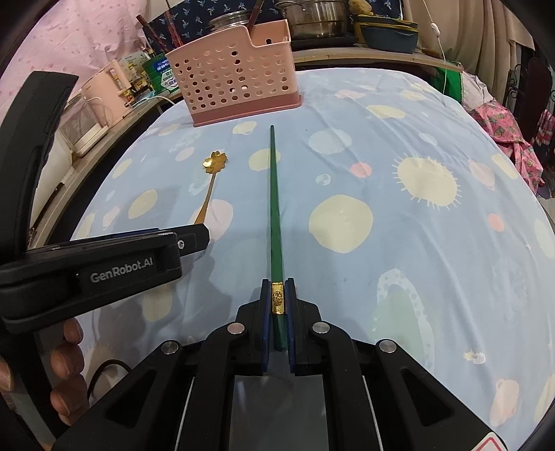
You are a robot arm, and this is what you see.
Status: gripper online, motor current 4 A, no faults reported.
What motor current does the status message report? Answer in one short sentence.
The reported motor current is 4 A.

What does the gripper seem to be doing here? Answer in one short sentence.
It seems to be handling or reaching for the long green stick over the table.

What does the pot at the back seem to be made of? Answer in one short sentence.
It seems to be made of shiny metal.

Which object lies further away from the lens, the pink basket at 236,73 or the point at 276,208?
pink basket

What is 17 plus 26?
It is 43.

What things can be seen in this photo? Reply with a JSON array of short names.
["black gripper", "long green stick with a gold band", "small gold-tipped utensil", "pink perforated holder", "spotted tablecloth", "metal pots", "pink cloth"]

